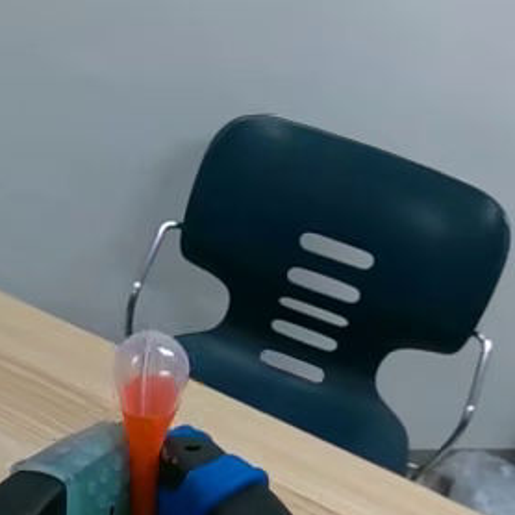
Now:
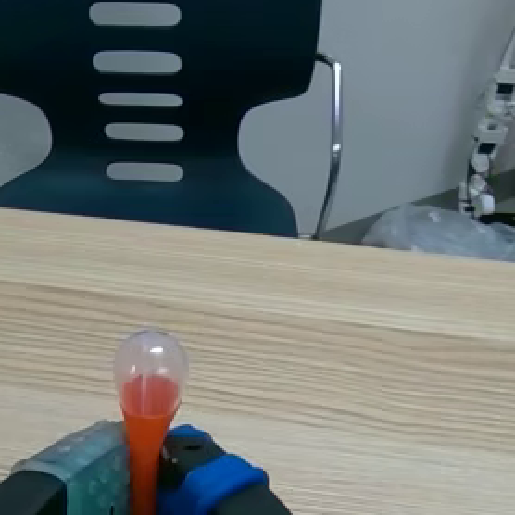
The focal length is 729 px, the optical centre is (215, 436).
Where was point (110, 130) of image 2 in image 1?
[276, 324]
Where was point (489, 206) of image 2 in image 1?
out of view
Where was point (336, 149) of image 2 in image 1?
[469, 409]
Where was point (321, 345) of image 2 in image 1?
out of view
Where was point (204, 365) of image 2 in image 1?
out of view
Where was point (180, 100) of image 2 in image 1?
[346, 323]
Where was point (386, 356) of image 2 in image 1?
out of view
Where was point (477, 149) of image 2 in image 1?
out of view
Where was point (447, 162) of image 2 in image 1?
out of view
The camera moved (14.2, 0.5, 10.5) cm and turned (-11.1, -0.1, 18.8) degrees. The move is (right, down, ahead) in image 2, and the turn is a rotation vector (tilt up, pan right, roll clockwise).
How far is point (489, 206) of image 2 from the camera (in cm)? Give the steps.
Match in image 1: out of view, so can't triangulate
Depth ≈ 143.8 cm
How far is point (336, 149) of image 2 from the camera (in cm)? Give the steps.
Match in image 1: (469, 409)
Lens distortion: small
With the camera's turn undone = (469, 409) rotated by (11.1, 0.1, -18.8) degrees = (433, 182)
Disparity in x = 433 − 336 = 97 px
Pixels from centre = 433 − 215 = 218 px
Depth = (focal length × move right − pixels from centre × move ahead) / disparity = (729 × 14.2 − 218 × 10.5) / 97 = (10351.8 − 2289) / 97 = 8062.8 / 97 = 83.1 cm
